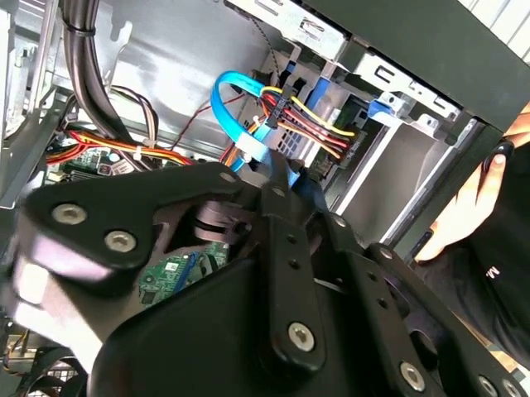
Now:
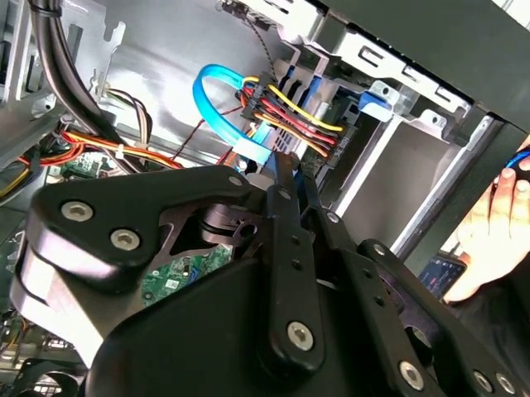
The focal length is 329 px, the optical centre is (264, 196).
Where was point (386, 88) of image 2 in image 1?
[392, 98]
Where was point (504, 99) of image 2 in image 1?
[488, 106]
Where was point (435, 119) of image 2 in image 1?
[429, 121]
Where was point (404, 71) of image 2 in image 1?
[410, 85]
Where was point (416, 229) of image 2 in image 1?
[408, 215]
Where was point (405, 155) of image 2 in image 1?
[394, 145]
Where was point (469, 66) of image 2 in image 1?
[463, 80]
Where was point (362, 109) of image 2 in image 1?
[371, 116]
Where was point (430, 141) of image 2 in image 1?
[418, 135]
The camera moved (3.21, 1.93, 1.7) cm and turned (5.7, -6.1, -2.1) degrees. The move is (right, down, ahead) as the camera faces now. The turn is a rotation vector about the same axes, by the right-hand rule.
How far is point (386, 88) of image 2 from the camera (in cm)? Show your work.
In image 1: (392, 98)
Lens distortion: small
Without the rotation = (392, 98) rotated by (-5.7, 6.1, 2.1) degrees = (434, 134)
Parallax in x = 434 − 386 = 48 px
Pixels from centre = 434 − 264 = 170 px
Depth = (focal length × move right − pixels from centre × move ahead) ÷ parallax = (329 × 3.21 − 170 × 1.7) ÷ 48 = (1056.09 − 289) ÷ 48 = 767.09 ÷ 48 = 16.0 cm
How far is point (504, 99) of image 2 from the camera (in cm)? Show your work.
In image 1: (488, 106)
Lens distortion: small
Without the rotation = (488, 106) rotated by (-5.7, 6.1, 2.1) degrees = (541, 144)
Parallax in y = 144 − 99 = 45 px
Pixels from centre = 144 − 196 = -52 px
Depth = (focal length × move down − pixels from centre × move ahead) ÷ parallax = (329 × 1.93 − (-52) × 1.7) ÷ 45 = (634.97 − (-88.4)) ÷ 45 = 723.37 ÷ 45 = 16.1 cm
